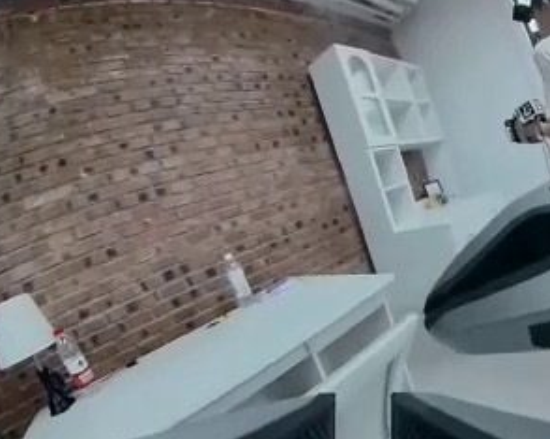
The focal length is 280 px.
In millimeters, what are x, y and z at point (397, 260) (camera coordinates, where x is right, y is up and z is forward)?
(720, -239, 1556)

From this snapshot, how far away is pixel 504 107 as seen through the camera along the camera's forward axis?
169.8 cm

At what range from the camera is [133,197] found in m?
1.25

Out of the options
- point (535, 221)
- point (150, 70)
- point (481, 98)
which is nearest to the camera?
point (535, 221)

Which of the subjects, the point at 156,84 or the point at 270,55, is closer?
the point at 156,84

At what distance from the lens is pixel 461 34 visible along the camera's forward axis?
6.063ft

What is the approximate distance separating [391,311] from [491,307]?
183.0 cm

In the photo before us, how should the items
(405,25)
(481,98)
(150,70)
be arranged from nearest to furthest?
(150,70) < (481,98) < (405,25)

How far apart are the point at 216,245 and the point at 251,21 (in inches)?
55.35

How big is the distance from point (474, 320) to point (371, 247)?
5.561 ft

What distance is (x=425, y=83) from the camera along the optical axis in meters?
2.24

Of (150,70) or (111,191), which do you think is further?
(150,70)

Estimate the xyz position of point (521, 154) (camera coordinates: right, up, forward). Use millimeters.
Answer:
(1859, 593, 1656)

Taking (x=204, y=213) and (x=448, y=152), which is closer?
(x=204, y=213)

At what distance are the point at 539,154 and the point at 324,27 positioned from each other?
6.347 ft

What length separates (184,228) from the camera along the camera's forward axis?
52.05 inches

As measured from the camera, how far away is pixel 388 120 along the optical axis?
1630 mm

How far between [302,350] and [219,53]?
158.0cm

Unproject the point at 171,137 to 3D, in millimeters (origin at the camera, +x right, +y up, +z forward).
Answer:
(-496, 387, 1367)

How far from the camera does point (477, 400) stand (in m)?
0.87

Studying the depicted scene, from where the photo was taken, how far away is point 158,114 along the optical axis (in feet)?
4.44

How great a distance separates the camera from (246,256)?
142.6cm

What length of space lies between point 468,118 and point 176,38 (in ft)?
7.19
